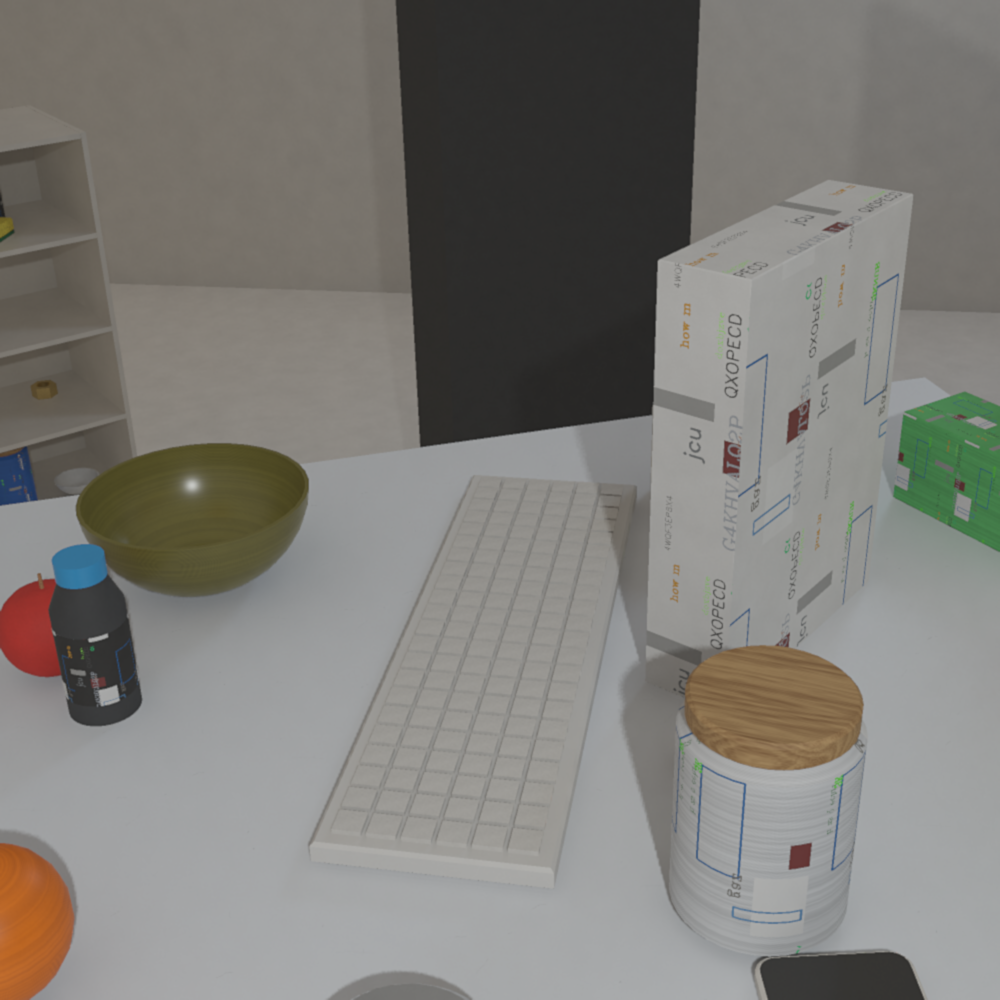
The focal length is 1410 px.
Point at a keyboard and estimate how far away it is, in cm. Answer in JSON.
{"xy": [488, 691], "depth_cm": 85.2}
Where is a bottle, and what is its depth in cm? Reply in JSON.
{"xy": [93, 639], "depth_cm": 83.0}
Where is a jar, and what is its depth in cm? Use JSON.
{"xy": [766, 799], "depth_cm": 63.1}
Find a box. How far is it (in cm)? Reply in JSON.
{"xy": [770, 422], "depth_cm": 78.9}
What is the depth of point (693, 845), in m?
0.669
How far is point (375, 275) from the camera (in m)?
3.908
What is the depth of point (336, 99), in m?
3.695
